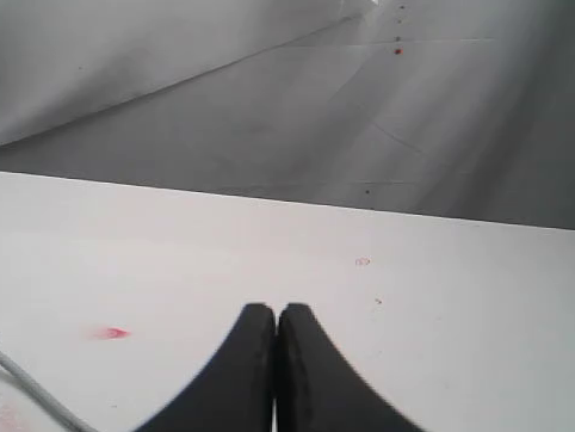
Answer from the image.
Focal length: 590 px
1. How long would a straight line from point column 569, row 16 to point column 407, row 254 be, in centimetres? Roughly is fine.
I get 51 centimetres.
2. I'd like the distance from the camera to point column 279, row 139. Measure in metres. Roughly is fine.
It's roughly 0.97 metres from the lens.
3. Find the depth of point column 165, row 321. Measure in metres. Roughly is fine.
The depth is 0.47 metres.
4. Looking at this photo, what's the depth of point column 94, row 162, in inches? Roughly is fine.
Looks like 40 inches.
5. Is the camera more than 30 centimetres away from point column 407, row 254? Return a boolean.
True
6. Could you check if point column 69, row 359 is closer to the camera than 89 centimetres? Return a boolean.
True
